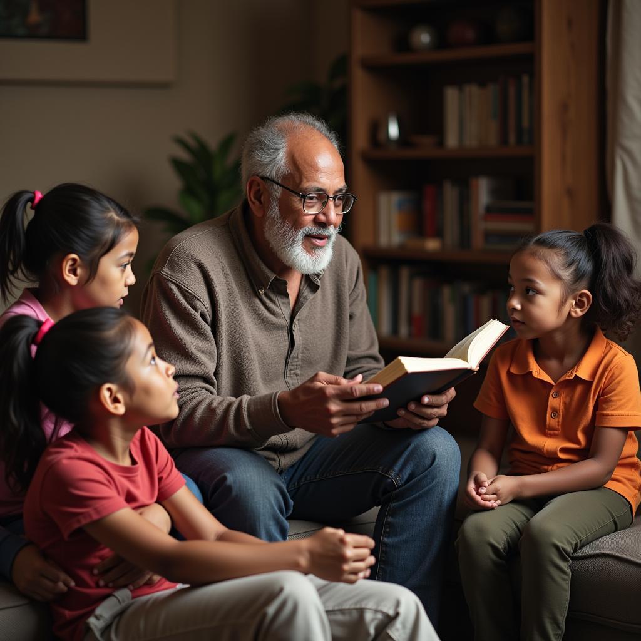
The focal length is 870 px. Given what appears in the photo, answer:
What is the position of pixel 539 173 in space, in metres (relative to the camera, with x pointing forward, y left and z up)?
(2.81, -0.71, 0.48)

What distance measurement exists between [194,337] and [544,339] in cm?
81

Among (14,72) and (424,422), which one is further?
(14,72)

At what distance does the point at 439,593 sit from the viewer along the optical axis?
74.1 inches

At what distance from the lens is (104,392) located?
139cm

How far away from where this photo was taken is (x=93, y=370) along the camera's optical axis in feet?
4.54

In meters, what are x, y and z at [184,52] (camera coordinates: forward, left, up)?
(3.81, 0.60, 1.18)

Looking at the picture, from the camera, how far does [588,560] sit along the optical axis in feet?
5.69

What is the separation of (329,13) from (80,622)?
10.7ft

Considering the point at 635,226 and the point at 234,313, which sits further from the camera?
the point at 635,226

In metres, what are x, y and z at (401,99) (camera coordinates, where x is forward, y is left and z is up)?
(3.53, -0.33, 0.90)

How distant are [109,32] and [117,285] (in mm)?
2172

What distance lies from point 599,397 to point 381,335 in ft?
5.50

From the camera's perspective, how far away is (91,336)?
54.4 inches

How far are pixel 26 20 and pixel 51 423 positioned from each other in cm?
230

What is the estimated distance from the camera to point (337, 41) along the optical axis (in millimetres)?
4027

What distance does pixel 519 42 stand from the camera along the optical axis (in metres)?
2.97

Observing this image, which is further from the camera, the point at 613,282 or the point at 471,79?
the point at 471,79

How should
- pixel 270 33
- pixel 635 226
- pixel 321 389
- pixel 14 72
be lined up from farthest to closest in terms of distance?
pixel 270 33 → pixel 14 72 → pixel 635 226 → pixel 321 389

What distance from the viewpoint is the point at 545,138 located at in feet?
9.16

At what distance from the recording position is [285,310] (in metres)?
2.07

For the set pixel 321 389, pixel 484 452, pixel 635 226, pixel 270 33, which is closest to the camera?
pixel 321 389

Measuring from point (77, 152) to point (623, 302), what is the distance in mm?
2444
